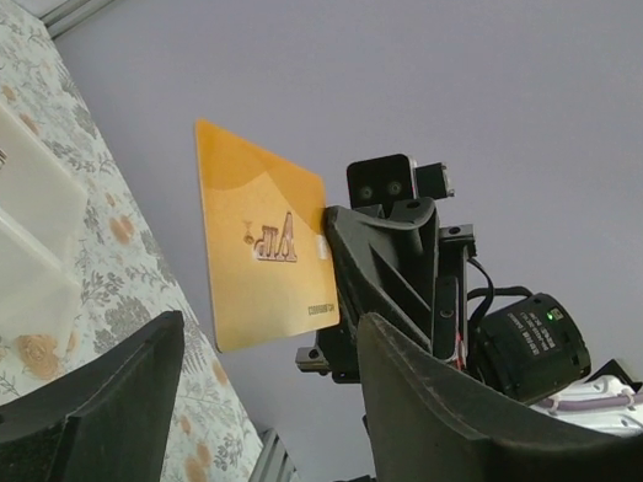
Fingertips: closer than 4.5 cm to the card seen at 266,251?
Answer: yep
